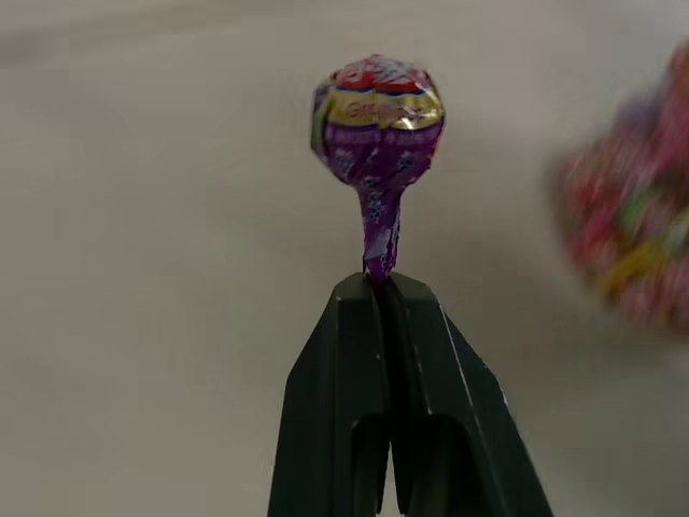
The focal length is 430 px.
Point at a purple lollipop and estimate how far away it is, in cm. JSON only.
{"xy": [377, 107], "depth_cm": 8.5}
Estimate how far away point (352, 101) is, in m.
0.09
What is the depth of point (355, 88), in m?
0.09
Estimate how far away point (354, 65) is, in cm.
9.4
